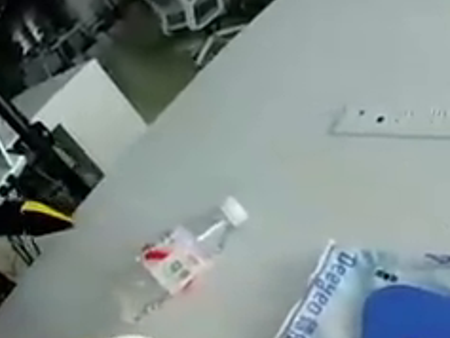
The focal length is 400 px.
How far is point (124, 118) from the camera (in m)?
2.226
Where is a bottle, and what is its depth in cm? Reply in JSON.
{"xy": [168, 266], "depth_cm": 38.9}
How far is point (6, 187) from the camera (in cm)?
59.2
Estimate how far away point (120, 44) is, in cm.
480.5
